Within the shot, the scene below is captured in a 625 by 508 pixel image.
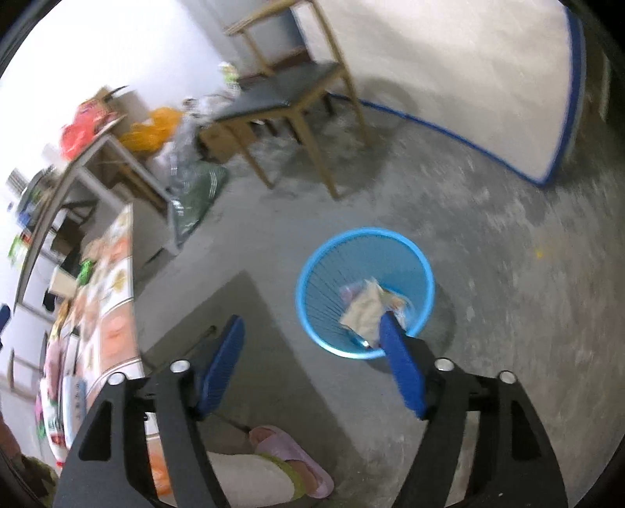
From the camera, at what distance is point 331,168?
0.958m

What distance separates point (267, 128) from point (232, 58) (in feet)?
2.330

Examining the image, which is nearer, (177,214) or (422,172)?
(422,172)

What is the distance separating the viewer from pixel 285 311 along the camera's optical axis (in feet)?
2.334

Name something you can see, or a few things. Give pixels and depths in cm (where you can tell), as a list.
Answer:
- crumpled tan paper (363,309): 51.5 cm
- blue mesh basket (313,297)

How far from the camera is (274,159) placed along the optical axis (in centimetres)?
117.4

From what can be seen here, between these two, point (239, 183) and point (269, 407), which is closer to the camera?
point (269, 407)

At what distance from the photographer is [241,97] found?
28.42 inches

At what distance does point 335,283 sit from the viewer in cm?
54.9

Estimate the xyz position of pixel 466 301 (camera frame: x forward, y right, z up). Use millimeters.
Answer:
(513, 398, -110)

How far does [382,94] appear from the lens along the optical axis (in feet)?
3.146

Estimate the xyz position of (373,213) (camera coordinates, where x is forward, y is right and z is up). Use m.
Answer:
(0.761, 0.208, 0.148)

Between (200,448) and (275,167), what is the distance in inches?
47.15

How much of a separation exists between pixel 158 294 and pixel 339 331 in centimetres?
97.1

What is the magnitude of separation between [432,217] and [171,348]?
1080 millimetres

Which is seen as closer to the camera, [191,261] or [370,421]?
[370,421]

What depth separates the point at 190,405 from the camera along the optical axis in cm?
5.7

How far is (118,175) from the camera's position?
124.5 cm
